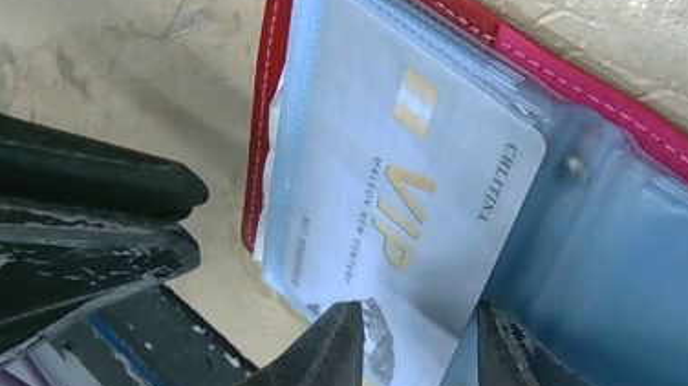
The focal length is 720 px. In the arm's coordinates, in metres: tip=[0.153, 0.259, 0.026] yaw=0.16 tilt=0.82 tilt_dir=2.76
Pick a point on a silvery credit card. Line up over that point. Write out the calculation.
Silvery credit card: pixel (414, 165)
Going straight down, the gripper lands at: (431, 309)
Gap right in the picture ≈ -0.003 m
Gap up in the picture ≈ 0.032 m
Picture right, in the arm's axes = (cos(yaw), sin(yaw)) = (cos(0.16), sin(0.16)) = (0.987, 0.159)
Picture up, in the arm's axes = (-sin(yaw), cos(yaw)) = (-0.159, 0.987)
Move = gap right * picture right + gap up * picture up = -0.003 * (0.987, 0.159) + 0.032 * (-0.159, 0.987) = (-0.008, 0.031) m
Goal = tip + move = (0.153, 0.259) + (-0.008, 0.031) = (0.145, 0.290) m
Length of the move = sqrt((-0.008)^2 + 0.031^2) = 0.032 m
Lined up to begin with (within 0.02 m)? 0.032 >= 0.02, so no
